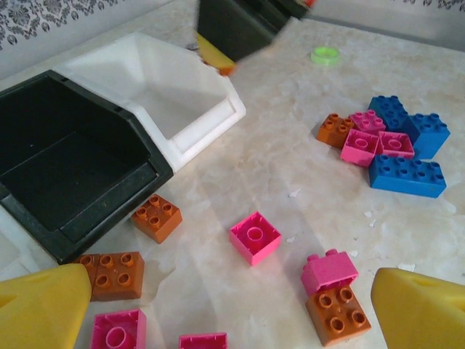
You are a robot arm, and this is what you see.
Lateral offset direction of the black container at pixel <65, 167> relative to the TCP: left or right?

left

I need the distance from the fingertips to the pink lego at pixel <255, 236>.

153 millimeters

